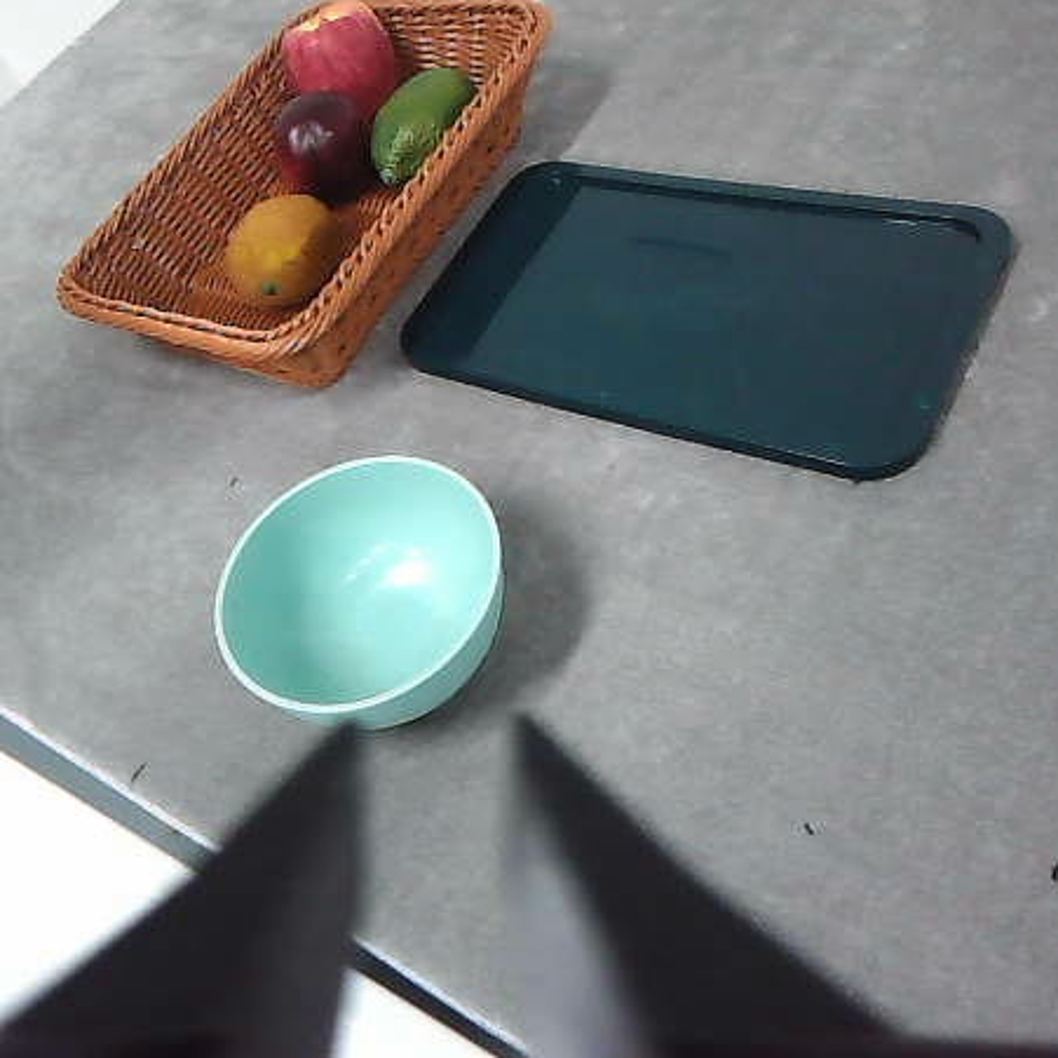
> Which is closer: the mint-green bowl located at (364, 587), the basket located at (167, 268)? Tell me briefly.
The mint-green bowl.
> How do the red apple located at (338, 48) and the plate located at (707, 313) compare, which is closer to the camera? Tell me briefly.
The plate, it seems.
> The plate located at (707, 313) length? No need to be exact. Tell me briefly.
268 mm end to end.
